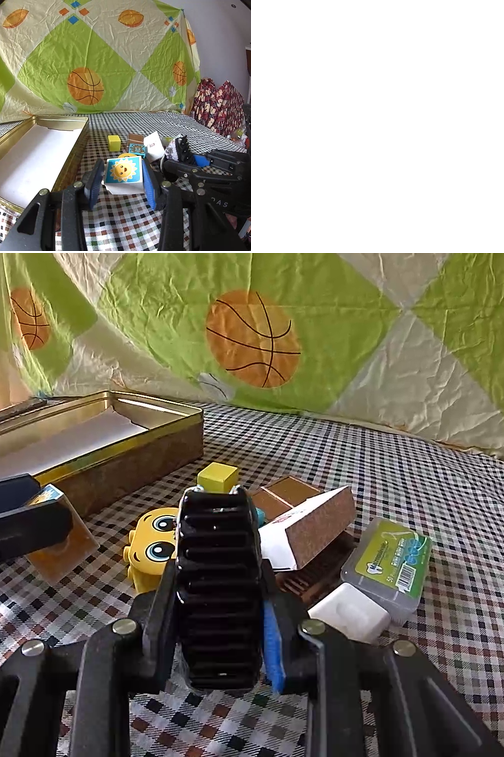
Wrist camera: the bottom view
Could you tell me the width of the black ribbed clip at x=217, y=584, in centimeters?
2.8 cm
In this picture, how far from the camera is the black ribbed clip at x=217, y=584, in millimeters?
94 mm
